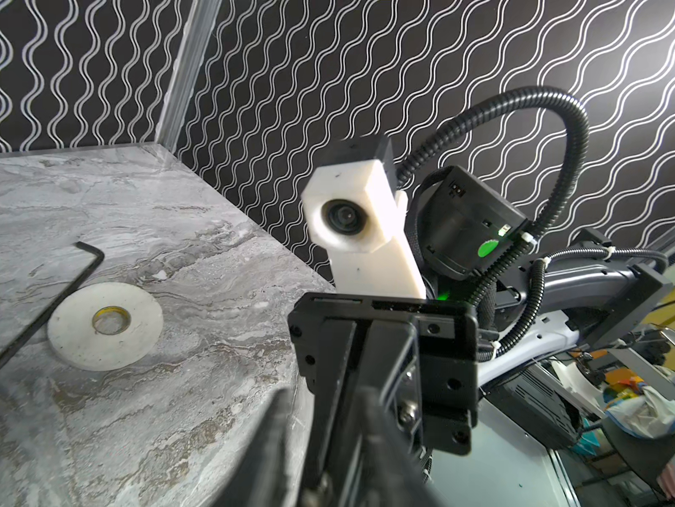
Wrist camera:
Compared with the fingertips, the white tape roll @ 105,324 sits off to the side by 28.2 centimeters to the left.
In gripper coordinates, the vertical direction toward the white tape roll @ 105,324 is down.
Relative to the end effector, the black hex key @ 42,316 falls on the left.
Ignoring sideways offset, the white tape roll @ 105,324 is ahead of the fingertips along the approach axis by 22.4 centimeters.
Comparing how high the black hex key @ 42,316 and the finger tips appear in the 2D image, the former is higher.
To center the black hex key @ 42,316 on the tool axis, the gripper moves 33.1 centimeters to the left and 14.0 centimeters down.
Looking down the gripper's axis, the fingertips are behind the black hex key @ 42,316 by 20.3 centimeters.
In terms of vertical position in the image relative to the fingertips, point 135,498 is further down.
